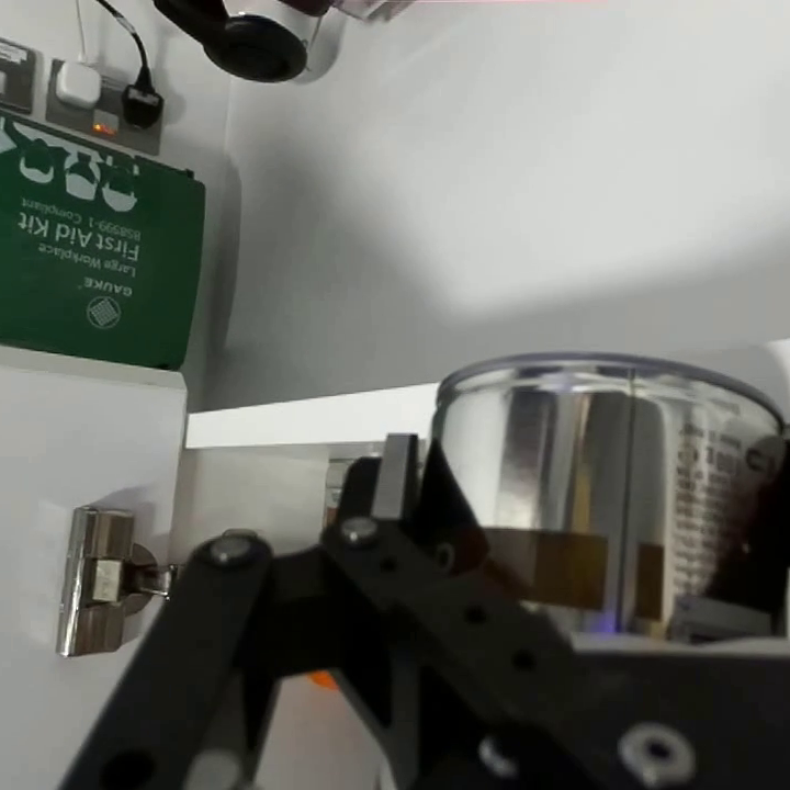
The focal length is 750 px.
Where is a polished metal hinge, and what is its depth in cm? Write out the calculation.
Pixel: (117, 577)
Endpoints: (111, 651), (128, 512)
Size in the image = √((128 − 111)² + (651 − 512)²) = 140 px
Actual size ≈ 6.4 cm
Depth = focal length × actual size ÷ size in the image = 750 × 6.4 ÷ 140 = 34.3 cm
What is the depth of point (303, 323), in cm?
86.0
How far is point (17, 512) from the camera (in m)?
0.342
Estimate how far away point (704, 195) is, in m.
0.479
